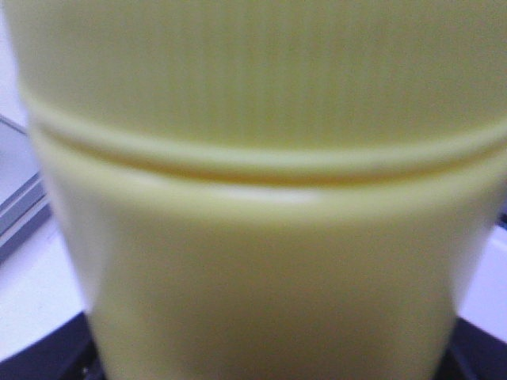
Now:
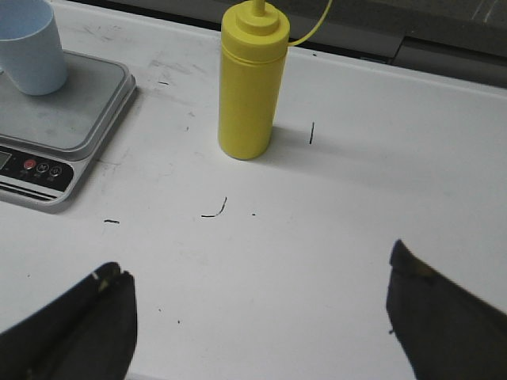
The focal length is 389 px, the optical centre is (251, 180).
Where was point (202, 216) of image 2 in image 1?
out of view
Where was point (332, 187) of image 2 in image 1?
out of view
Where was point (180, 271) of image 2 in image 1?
out of view
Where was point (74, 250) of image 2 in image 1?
out of view
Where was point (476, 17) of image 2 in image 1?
out of view
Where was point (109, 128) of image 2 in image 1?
out of view
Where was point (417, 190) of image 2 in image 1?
out of view
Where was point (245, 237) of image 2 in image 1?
out of view
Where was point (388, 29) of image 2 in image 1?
out of view
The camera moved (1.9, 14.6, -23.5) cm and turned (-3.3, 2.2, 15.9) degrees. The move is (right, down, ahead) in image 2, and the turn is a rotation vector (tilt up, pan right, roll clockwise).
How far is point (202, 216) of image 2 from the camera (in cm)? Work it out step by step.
Same point in image 1: out of view, so can't triangulate
Depth ≈ 42.4 cm
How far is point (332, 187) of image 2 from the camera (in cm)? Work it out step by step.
Same point in image 1: out of view, so can't triangulate
Depth ≈ 46.4 cm
